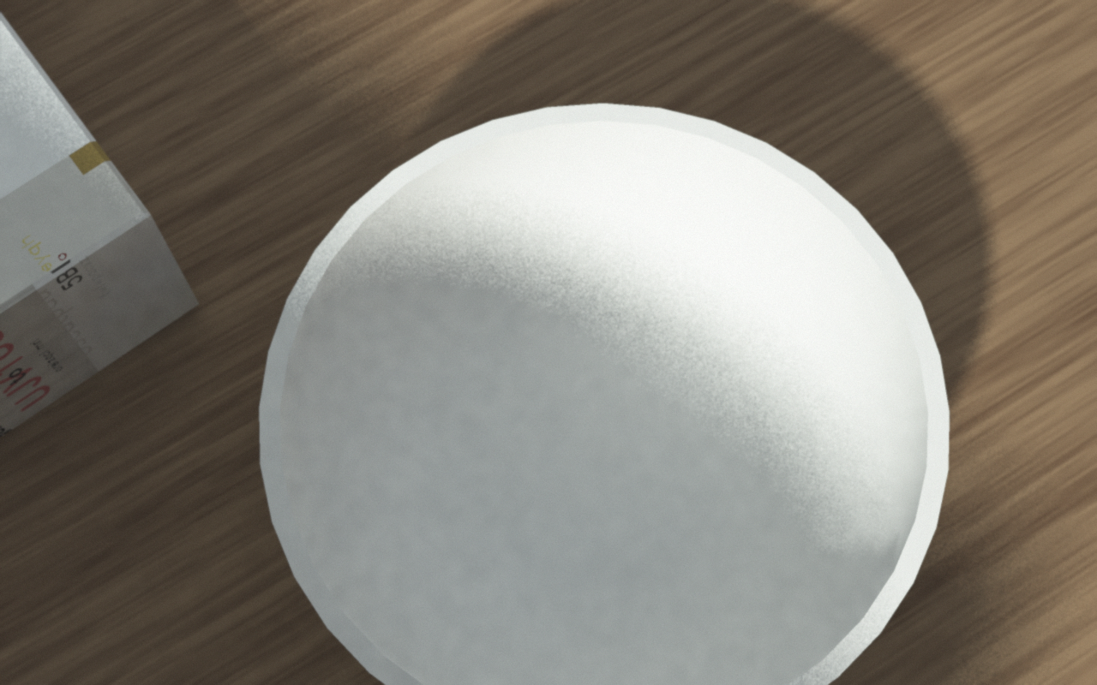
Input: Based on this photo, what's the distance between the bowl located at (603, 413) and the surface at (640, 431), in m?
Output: ~0.007 m
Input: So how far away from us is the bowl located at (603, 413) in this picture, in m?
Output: ~0.279 m
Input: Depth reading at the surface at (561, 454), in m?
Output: ~0.277 m
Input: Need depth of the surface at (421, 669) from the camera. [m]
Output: ~0.247 m
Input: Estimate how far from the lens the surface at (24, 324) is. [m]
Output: ~0.258 m
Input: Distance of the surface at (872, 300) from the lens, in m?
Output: ~0.261 m
